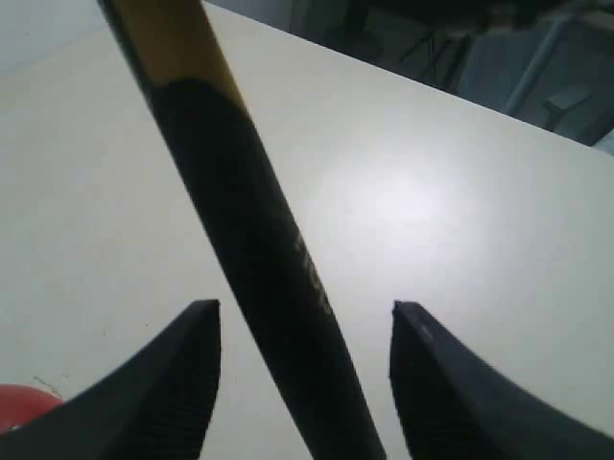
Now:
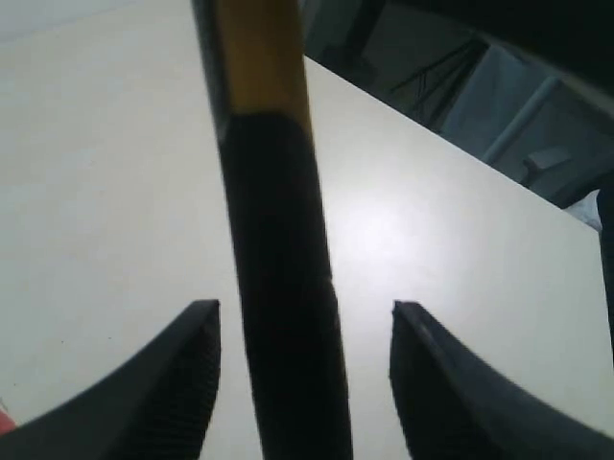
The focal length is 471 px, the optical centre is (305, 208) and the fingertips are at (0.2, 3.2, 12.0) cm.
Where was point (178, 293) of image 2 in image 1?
[201, 286]
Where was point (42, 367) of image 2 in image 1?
[86, 356]
